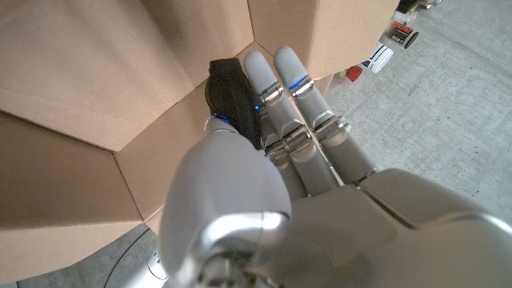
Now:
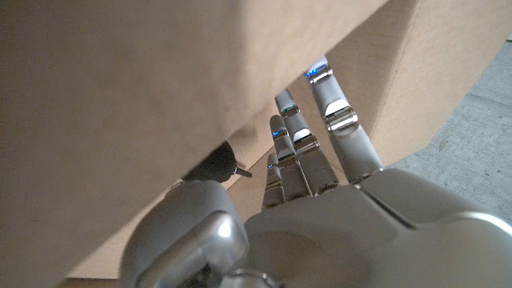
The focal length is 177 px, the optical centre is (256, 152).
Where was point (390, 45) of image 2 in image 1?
out of view
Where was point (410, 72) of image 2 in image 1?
out of view
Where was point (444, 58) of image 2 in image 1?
out of view
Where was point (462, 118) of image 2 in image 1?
[439, 65]
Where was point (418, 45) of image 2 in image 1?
out of view
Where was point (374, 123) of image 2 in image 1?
[315, 16]
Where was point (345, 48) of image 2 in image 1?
out of view
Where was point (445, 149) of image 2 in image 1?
[413, 94]
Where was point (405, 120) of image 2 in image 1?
[343, 19]
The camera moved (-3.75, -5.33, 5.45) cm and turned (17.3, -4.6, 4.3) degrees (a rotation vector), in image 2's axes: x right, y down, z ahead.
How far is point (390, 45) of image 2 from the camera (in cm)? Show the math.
In image 1: out of view, so can't triangulate
Depth by eye ≈ 11.8 cm
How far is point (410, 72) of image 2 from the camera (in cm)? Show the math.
In image 1: out of view, so can't triangulate
Depth by eye ≈ 13.1 cm
